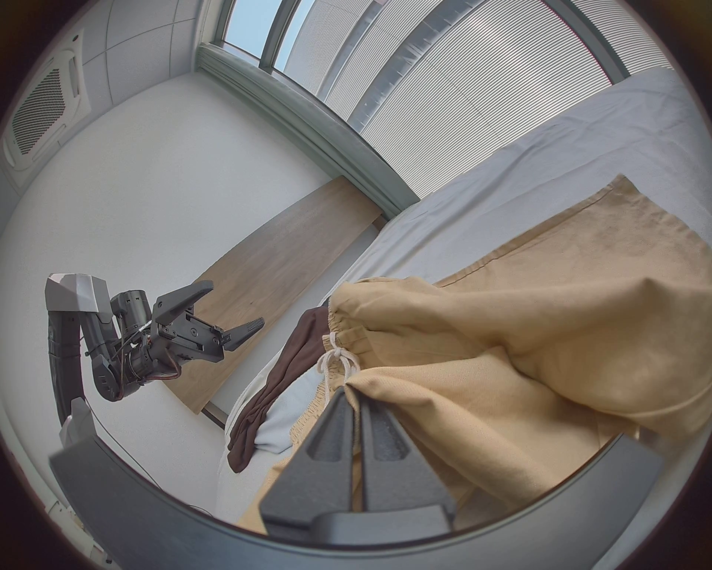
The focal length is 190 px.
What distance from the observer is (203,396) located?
0.578m

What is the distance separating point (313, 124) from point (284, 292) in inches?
41.77

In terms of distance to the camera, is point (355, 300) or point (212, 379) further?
point (212, 379)

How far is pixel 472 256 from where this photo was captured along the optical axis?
257 millimetres

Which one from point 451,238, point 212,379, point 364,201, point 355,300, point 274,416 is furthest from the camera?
point 364,201

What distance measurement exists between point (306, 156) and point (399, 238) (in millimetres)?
1088

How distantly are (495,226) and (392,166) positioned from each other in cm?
108.4

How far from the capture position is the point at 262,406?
1.009 ft

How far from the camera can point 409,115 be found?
827mm

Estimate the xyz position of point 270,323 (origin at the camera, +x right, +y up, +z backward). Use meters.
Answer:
(-0.372, -0.166, -0.792)

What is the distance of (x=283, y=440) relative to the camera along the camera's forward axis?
23.6cm

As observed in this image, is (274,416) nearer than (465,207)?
Yes

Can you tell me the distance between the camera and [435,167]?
3.157ft

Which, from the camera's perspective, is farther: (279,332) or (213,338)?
(279,332)

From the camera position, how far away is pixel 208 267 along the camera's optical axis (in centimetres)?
74.9

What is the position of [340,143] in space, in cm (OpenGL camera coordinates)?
(-9.1, 86.7, -101.3)

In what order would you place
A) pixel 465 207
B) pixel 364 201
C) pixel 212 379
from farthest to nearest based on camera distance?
pixel 364 201
pixel 212 379
pixel 465 207

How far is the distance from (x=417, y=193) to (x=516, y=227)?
1.070 metres

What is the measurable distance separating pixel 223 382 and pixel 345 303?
0.762 metres

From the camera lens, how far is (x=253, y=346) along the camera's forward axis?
0.732m

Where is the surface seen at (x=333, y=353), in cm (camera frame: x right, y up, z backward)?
(-2.9, -9.0, -24.5)

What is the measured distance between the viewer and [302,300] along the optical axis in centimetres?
90.4

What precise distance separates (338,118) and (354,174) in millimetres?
428
